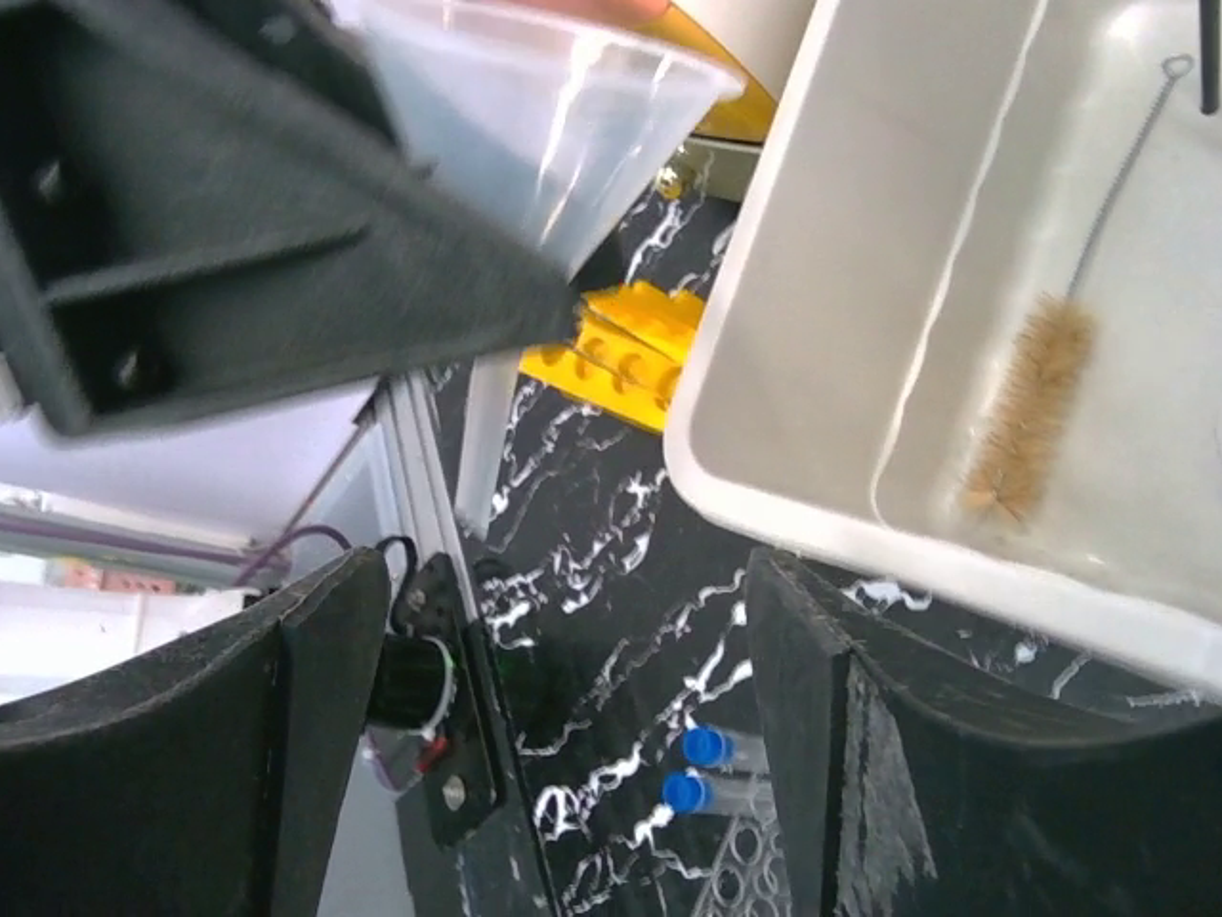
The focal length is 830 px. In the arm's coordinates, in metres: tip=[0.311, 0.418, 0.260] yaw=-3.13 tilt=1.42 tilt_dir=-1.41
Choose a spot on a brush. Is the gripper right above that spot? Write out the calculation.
Brush: at (1005, 482)
Where the gripper would land: (1043, 723)
Offset right in the picture ≈ 0.012 m (measured in the arm's xy plane; from this camera angle, the point appears left of the landing spot)
Offset up in the picture ≈ 0.089 m
Picture right, in the arm's axes = (cos(yaw), sin(yaw)) = (cos(-3.13), sin(-3.13)) = (-1.000, -0.012)
Picture up, in the arm's axes = (-sin(yaw), cos(yaw)) = (0.012, -1.000)
Move = offset right × picture right + offset up × picture up = 0.012 × (-1.000, -0.012) + 0.089 × (0.012, -1.000) = (-0.011, -0.089) m
New position = tip + move = (0.311, 0.418) + (-0.011, -0.089) = (0.300, 0.329) m
Length of the move = √((-0.011)² + (-0.089)²) = 0.090 m
Lined up (within 0.02 m)? 0.090 ≥ 0.02, so no
